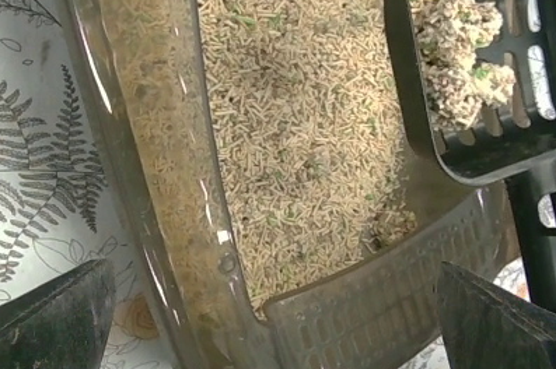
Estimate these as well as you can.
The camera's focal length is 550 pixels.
the handle horizontal offset from tool tip ... Right 4.5 inches.
the handle forward distance from tips along the tool axis ... 2.1 inches.
